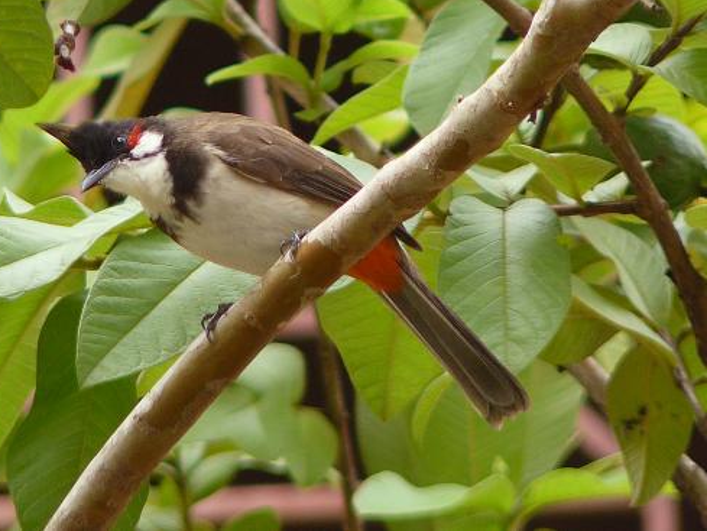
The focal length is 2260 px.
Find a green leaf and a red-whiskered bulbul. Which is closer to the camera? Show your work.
Green leaf: at (15, 255), depth ≈ 72.4 cm
Red-whiskered bulbul: at (266, 209), depth ≈ 85.3 cm
Compare the depths: 72.4 < 85.3
Closer to the camera: green leaf
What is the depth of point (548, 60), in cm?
61.6
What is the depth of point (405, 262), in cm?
82.3
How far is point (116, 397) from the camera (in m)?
0.758
